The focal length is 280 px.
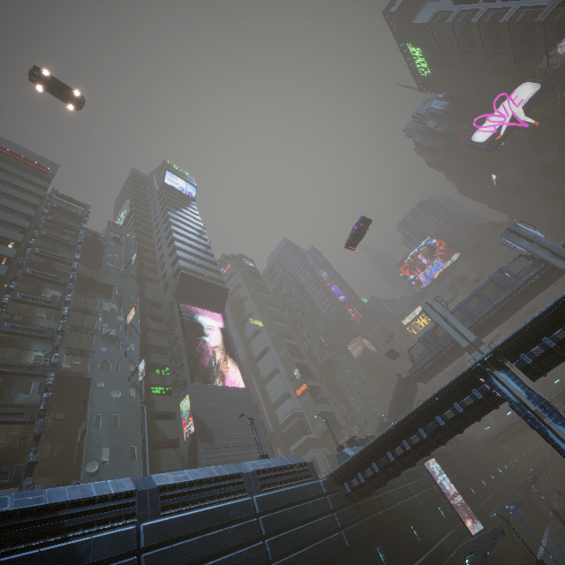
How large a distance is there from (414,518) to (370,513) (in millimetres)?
6177

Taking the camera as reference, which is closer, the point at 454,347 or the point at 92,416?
the point at 92,416

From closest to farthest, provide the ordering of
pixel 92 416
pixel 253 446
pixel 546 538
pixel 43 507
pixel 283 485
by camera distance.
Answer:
pixel 43 507 → pixel 283 485 → pixel 92 416 → pixel 253 446 → pixel 546 538

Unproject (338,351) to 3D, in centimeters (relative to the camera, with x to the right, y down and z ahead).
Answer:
(1558, 1926, 7850)

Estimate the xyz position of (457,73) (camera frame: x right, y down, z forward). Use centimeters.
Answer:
(4102, -4887, 6612)

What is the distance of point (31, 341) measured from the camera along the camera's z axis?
1040 inches

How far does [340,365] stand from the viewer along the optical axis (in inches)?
2928

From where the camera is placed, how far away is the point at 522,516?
3728 centimetres

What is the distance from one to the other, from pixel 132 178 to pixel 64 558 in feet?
272

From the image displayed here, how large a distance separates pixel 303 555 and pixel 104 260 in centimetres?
4192

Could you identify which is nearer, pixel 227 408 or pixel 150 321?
pixel 227 408

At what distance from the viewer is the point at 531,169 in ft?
247

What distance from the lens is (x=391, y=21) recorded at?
68.2 metres

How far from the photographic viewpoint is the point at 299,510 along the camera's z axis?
16.4 metres

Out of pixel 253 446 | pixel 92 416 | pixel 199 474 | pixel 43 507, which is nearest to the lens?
pixel 43 507

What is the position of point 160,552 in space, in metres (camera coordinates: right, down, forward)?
(-4.79, 10.57, 11.07)

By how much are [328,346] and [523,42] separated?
237 ft

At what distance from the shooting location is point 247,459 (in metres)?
30.1

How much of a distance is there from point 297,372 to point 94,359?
41.1 meters

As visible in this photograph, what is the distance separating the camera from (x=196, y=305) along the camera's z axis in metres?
45.3

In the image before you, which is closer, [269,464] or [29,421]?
[269,464]

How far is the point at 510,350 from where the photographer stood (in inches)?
611

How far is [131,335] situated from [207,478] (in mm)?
24459
